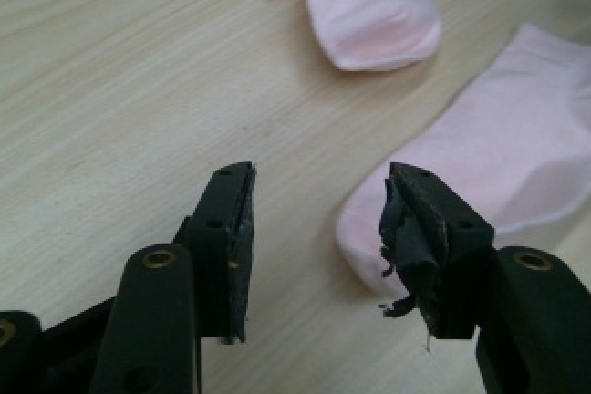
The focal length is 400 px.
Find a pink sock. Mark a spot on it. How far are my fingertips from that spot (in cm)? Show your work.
Where the fingertips would meet: pixel (320, 201), depth ~ 11.4 cm
Pink sock: pixel (551, 123), depth ~ 18.3 cm
Ahead = object depth - fingertip depth = 18.3 - 11.4 = 6.9 cm
Right of the fingertips ~ 11.4 cm
Down from the fingertips ~ -3.2 cm
Distance = sqrt(ahead**2 + right**2 + down**2) = sqrt(6.9**2 + 11.4**2 + (-3.2)**2) = 13.7 cm
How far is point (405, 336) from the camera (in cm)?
14.3
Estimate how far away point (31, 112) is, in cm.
15.8
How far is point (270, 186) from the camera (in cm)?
15.8
